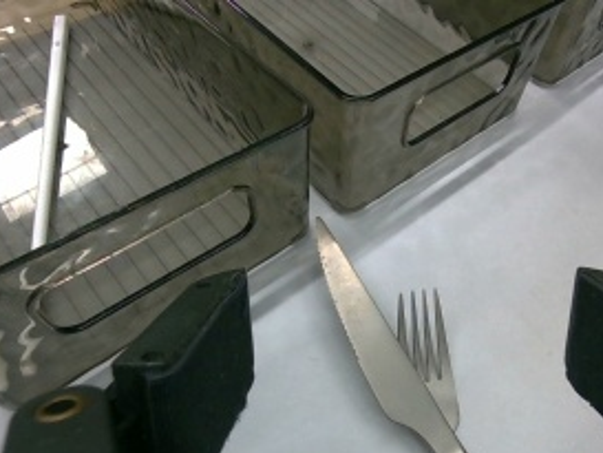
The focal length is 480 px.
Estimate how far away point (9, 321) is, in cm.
15.0
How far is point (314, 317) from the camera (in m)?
0.22
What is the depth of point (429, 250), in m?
0.25
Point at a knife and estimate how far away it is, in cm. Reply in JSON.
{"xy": [400, 392], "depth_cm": 19.5}
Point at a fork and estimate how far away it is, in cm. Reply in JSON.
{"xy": [427, 350], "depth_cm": 21.9}
